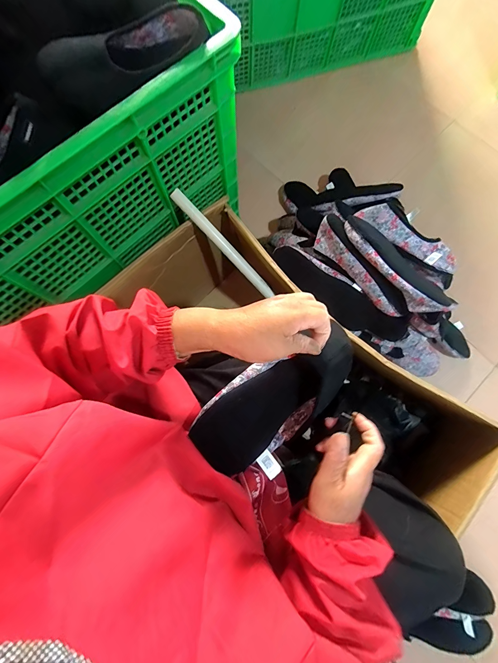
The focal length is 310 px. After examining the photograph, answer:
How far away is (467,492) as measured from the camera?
53.8cm

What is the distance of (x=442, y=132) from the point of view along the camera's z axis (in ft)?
3.367

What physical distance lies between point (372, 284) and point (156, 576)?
0.580 metres

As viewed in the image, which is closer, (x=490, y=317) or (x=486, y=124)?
(x=490, y=317)

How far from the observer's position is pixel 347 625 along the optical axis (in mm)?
295

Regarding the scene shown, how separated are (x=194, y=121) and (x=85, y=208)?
23.9cm

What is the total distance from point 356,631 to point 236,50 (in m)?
0.761

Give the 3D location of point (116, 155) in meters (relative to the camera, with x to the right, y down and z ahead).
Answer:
(-0.205, -0.272, 0.473)

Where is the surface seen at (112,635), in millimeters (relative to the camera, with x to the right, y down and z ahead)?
(-86, 191, 193)

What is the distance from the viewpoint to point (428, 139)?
1014 mm

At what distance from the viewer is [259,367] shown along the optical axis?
1.345 ft

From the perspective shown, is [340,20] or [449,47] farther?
[449,47]

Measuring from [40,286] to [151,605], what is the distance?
1.714 feet

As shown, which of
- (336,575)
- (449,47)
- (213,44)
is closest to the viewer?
(336,575)

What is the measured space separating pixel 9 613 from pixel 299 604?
0.861 ft

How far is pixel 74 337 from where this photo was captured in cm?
31.4

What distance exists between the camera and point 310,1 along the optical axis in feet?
2.903

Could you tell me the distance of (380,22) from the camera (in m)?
1.015

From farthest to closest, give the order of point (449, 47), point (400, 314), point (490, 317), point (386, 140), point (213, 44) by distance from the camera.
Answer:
point (449, 47) → point (386, 140) → point (490, 317) → point (400, 314) → point (213, 44)

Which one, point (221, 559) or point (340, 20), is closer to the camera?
point (221, 559)

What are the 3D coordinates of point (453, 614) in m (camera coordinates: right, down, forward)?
(0.448, 0.620, 0.672)

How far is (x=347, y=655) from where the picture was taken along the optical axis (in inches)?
11.56

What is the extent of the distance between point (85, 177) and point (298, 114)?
90.8cm
